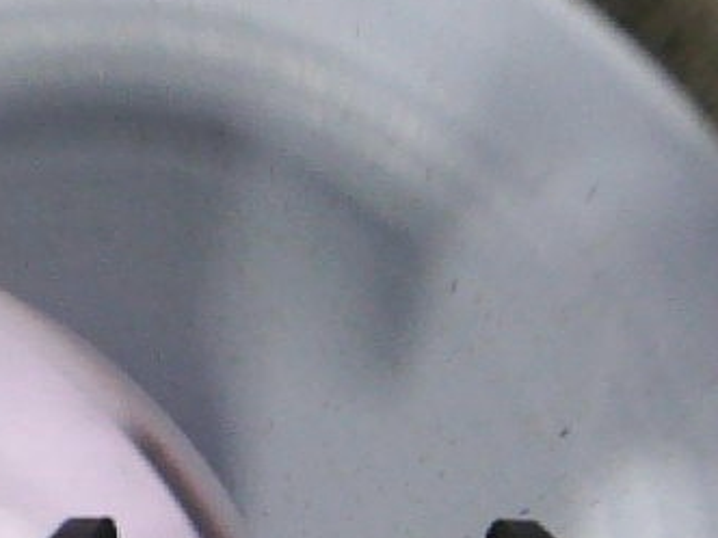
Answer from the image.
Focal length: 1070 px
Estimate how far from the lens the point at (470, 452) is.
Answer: Close to 15.4 centimeters.
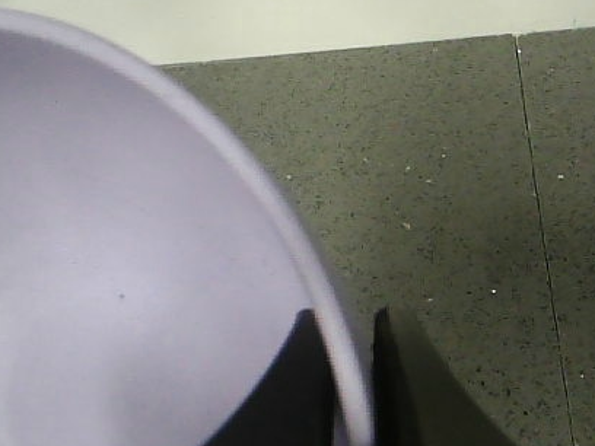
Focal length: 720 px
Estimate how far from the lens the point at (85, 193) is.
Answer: Close to 15.0 centimeters.
